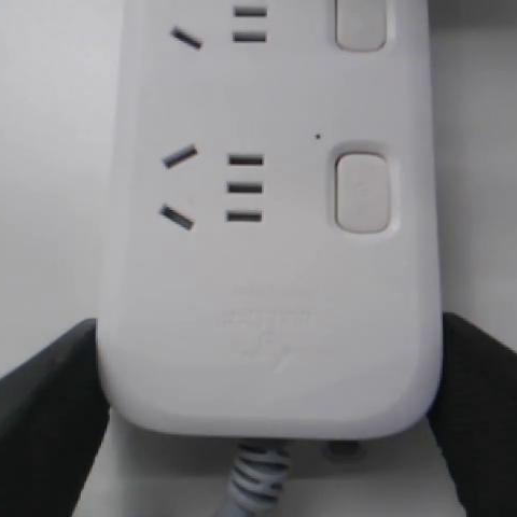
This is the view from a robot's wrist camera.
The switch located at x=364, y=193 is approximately 1.1 centimetres in width.
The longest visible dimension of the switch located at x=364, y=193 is 1.7 centimetres.
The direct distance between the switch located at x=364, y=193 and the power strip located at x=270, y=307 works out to 3.1 centimetres.
